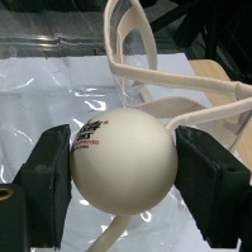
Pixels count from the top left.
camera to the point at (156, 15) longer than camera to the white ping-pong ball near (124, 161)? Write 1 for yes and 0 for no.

1

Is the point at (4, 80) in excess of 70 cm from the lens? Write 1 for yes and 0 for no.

0

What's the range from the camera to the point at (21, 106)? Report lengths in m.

0.334 m

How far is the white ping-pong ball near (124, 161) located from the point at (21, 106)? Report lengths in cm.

28.5 cm

